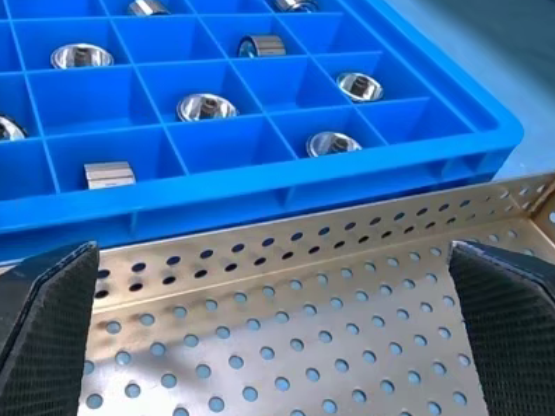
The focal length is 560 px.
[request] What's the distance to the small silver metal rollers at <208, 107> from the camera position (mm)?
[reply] 293 millimetres, roughly.
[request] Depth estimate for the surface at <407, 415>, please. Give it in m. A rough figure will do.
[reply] Roughly 0.24 metres from the viewpoint.
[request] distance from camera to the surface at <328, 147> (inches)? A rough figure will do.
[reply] Approximately 12 inches.
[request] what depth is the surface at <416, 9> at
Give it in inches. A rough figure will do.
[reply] It's roughly 21 inches from the lens.
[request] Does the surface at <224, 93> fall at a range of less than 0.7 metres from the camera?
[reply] Yes
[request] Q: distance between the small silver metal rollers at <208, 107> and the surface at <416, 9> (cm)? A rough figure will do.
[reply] roughly 33 centimetres
